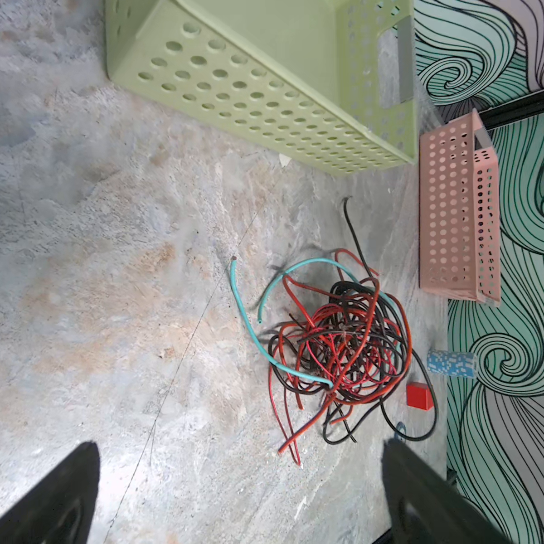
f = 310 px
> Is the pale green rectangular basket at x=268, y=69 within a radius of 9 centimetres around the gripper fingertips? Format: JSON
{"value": false}
